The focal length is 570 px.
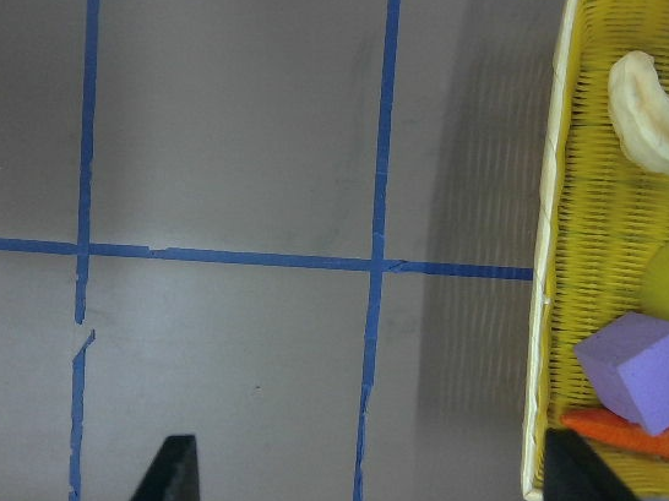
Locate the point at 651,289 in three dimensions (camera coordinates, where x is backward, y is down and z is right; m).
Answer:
(-0.462, 0.032, 0.257)

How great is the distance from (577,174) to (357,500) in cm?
33.2

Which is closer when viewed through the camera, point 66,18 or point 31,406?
point 66,18

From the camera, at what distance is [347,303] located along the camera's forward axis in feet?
1.568

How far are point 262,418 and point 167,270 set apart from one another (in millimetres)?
150

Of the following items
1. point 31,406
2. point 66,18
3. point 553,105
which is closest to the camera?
point 553,105

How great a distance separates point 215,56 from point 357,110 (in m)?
0.124

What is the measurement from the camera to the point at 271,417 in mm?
487

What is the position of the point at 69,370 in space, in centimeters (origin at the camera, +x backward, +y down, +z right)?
(-48.4, 10.3, -22.6)

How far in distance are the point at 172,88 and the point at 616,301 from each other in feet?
1.337

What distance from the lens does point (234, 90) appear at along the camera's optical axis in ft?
1.507

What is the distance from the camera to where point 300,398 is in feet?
1.594

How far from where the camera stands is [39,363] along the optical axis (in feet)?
1.586

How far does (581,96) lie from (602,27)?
0.054 m

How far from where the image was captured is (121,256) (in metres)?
0.474

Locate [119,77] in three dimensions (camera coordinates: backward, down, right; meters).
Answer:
(-0.458, -0.141, -0.176)

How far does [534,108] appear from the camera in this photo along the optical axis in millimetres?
463

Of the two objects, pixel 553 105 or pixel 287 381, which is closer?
pixel 553 105

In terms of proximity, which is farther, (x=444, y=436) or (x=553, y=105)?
(x=444, y=436)

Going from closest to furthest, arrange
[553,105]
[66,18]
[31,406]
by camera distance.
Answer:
[553,105] < [66,18] < [31,406]

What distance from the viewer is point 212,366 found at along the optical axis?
1.586ft

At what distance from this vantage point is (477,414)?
0.488 meters

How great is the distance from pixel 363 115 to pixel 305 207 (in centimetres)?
8.9
